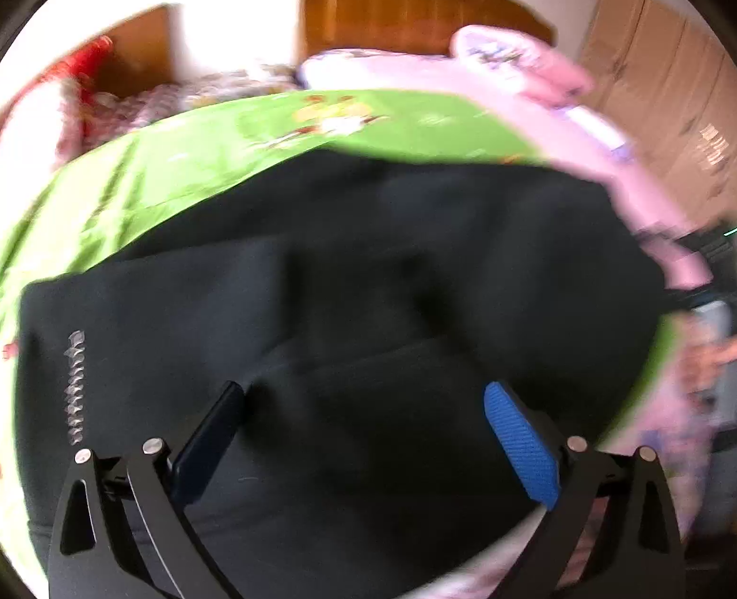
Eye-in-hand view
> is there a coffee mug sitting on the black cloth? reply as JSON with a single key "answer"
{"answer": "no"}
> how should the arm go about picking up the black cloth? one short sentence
Pinch a raised fold or an edge of the cloth and lift slowly so the bedding underneath doesn't come with it.
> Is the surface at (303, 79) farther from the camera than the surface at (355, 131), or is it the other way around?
the surface at (303, 79)
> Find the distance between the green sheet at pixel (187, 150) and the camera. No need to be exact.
~26 cm
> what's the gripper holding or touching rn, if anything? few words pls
nothing clearly gripped; jaws open over black fabric
